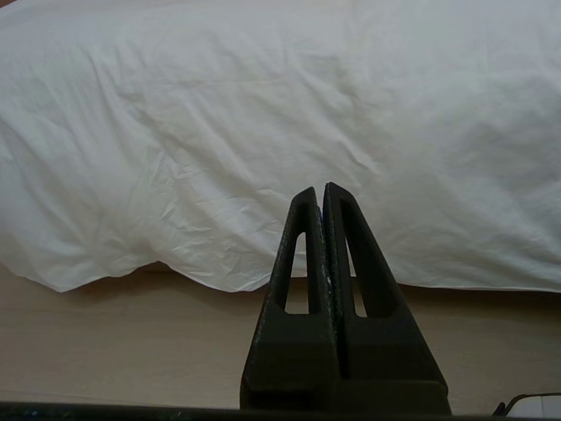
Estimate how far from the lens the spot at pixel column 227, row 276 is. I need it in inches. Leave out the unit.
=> 27.4
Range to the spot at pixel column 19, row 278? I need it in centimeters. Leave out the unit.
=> 106.1
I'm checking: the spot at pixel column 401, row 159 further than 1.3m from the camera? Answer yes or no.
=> No
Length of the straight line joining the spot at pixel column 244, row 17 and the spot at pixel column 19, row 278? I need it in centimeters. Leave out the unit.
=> 95.5
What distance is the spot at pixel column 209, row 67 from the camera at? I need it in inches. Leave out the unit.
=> 22.3
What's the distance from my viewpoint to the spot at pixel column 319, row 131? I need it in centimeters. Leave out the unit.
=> 55.1
